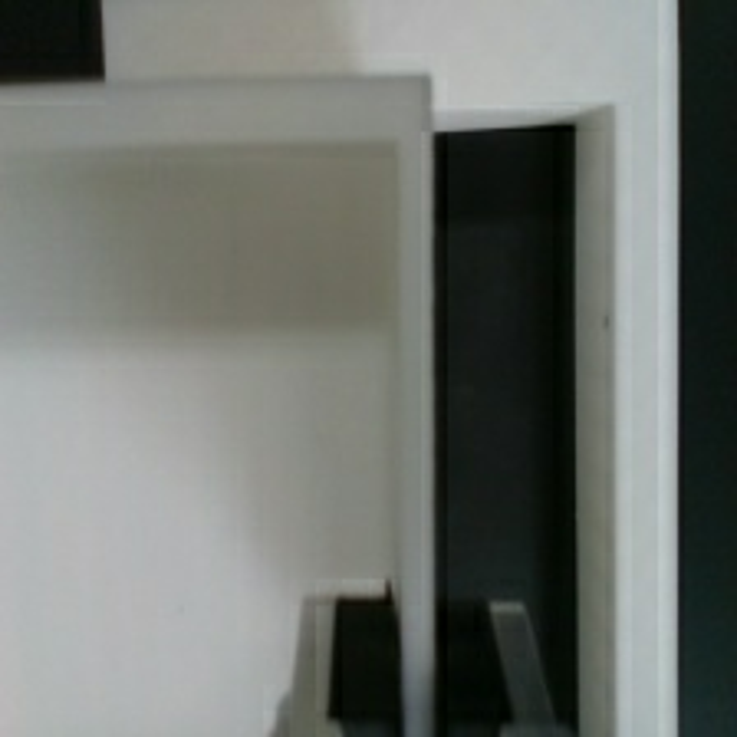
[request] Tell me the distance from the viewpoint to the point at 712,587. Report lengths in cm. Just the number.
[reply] 19.7
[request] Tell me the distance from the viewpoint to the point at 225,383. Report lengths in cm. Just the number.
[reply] 13.8
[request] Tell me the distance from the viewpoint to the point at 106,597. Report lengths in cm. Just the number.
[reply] 14.2
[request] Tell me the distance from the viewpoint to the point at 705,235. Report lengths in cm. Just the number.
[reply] 18.8
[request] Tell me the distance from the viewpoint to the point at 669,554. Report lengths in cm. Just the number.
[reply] 16.5
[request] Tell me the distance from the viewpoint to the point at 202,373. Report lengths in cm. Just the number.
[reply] 13.7
